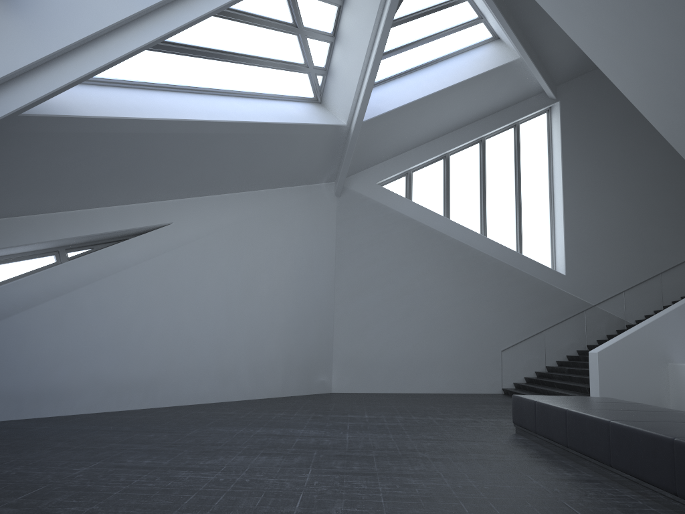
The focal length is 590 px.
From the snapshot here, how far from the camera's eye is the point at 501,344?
59.0 ft

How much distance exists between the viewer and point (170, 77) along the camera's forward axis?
37.7 feet

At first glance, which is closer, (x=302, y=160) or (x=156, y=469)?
(x=156, y=469)

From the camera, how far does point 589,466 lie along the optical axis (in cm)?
632

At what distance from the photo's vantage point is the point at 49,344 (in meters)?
9.62

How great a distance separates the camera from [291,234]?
15.3 meters

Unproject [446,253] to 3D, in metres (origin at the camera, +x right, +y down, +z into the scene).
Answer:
(3.14, -0.09, 17.93)

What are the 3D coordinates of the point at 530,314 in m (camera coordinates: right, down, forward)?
(5.81, 1.77, 18.38)

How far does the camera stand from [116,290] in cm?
1075

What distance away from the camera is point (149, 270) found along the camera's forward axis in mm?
11409

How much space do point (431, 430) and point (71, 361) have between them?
238 inches

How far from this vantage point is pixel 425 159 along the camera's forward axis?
18190 mm

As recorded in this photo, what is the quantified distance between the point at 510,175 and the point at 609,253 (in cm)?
412

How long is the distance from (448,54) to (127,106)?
10307mm

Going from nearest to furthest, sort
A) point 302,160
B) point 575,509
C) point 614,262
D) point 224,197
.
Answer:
point 575,509
point 224,197
point 302,160
point 614,262

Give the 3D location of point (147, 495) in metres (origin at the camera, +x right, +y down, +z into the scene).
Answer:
(-1.56, 1.91, 4.74)

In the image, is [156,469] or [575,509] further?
[156,469]

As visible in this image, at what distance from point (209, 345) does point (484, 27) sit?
11971mm

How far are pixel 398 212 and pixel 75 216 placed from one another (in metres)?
9.66

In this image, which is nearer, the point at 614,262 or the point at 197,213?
the point at 197,213

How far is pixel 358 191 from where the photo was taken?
1746cm

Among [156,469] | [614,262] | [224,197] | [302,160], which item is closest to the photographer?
[156,469]

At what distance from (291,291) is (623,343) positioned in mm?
7711
